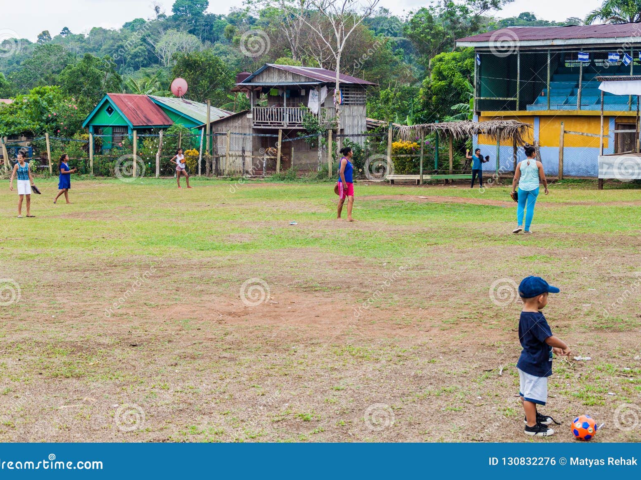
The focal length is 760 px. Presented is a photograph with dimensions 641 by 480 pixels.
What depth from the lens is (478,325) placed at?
8.06 m

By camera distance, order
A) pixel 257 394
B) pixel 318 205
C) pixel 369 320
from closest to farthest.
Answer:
pixel 257 394 < pixel 369 320 < pixel 318 205

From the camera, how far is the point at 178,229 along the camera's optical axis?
15.7 m

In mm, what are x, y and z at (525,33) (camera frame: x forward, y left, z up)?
(30299, -8150, 8216)

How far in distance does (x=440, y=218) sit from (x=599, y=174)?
8.60 meters

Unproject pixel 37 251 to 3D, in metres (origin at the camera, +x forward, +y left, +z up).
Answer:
(13.07, 4.86, -0.20)

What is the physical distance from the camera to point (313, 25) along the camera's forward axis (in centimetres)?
5578

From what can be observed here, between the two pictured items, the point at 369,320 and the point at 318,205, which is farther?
the point at 318,205

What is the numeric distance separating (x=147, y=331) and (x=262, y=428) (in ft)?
9.92

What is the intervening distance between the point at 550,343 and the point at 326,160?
3008 centimetres

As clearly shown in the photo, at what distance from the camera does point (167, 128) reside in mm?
38437

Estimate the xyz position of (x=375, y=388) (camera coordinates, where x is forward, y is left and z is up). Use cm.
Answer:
(618, -45, -121)

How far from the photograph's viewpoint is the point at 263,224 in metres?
16.3

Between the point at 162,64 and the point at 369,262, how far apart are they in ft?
223

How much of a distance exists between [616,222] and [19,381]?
12.7m

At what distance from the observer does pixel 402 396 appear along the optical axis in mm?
5979

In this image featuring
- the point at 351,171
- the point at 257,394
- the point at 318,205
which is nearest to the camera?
the point at 257,394

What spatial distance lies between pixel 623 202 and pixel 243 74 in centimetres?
2740

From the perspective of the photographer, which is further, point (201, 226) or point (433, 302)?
point (201, 226)

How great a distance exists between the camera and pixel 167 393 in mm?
6104

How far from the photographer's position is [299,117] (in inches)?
1469

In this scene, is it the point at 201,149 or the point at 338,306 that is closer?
the point at 338,306

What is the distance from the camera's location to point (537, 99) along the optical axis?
30802 mm
